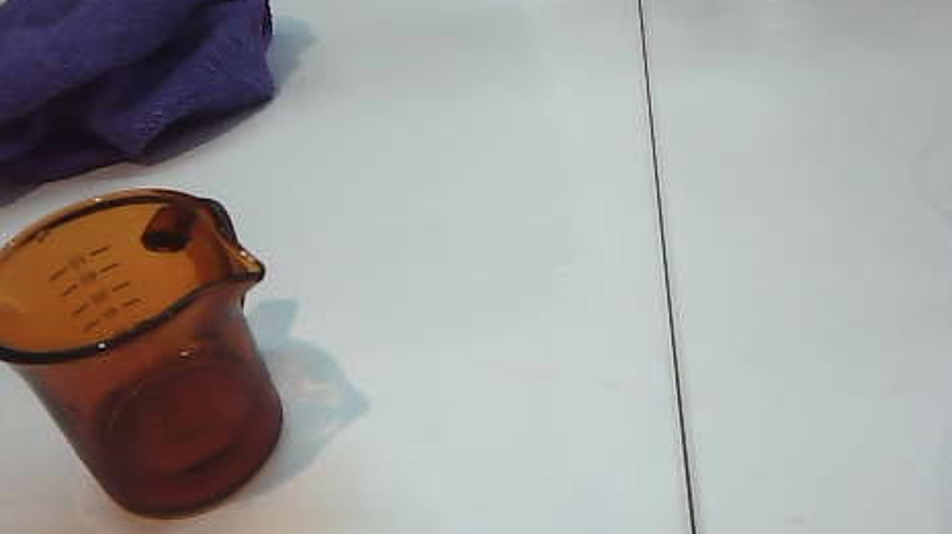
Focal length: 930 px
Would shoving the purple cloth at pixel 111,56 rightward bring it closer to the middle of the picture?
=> Yes
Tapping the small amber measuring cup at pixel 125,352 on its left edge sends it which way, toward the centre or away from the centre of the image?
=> Toward the centre
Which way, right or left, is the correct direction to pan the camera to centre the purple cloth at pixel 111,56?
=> Left
